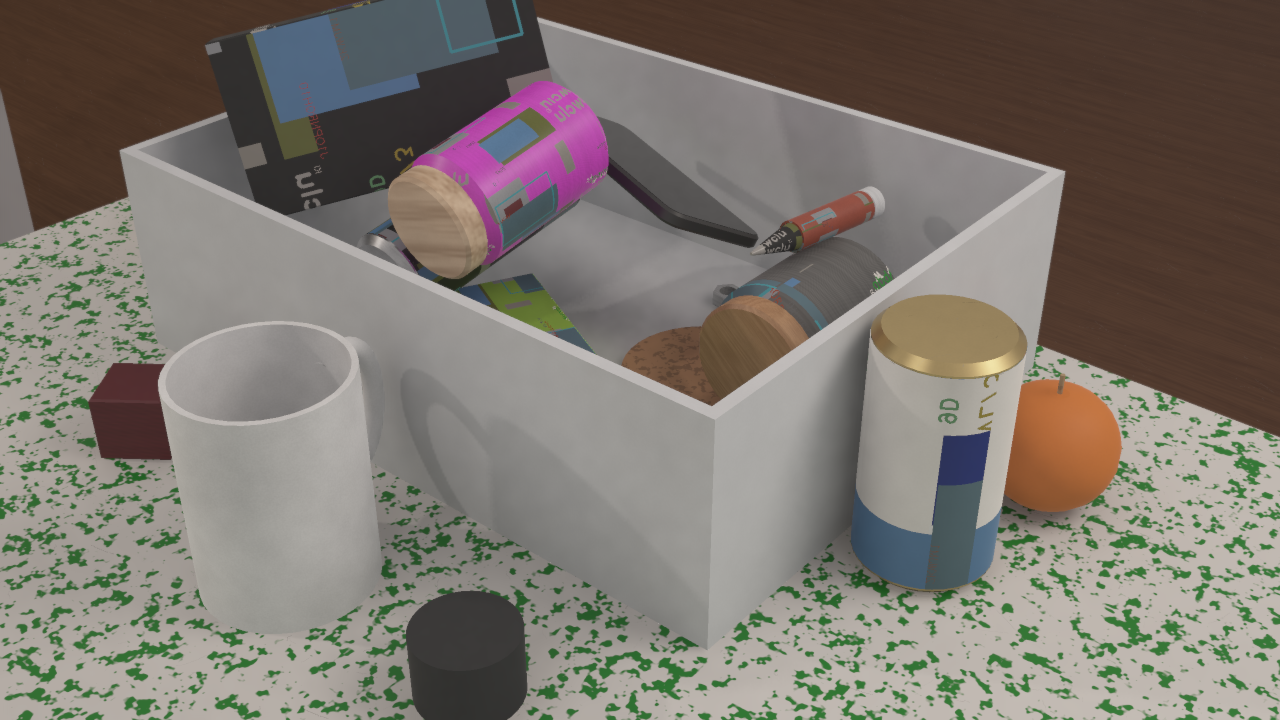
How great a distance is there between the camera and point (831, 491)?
2.251ft

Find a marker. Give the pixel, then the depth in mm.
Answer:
[824, 222], 788 mm

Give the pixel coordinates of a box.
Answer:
(367, 90)

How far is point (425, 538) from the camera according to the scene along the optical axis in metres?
0.708

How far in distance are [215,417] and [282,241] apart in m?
0.104

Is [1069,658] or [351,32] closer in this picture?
[1069,658]

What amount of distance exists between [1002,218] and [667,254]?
10.55 inches

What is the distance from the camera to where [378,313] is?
2.299 feet

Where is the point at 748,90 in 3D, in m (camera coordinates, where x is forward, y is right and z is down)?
(0.881, 0.064, -0.159)

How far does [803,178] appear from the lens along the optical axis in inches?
34.71

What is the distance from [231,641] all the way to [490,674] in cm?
13.2

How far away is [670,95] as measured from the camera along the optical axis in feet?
3.028

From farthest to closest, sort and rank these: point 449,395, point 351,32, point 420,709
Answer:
1. point 351,32
2. point 449,395
3. point 420,709

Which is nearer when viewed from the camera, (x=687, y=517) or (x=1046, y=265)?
(x=687, y=517)

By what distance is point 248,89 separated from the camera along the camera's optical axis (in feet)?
2.568

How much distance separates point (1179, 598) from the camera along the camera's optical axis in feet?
2.204

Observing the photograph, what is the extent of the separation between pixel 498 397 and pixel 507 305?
157 millimetres

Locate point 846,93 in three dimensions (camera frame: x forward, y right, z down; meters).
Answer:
(2.826, 0.391, -0.505)

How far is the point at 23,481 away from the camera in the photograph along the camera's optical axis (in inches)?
29.37
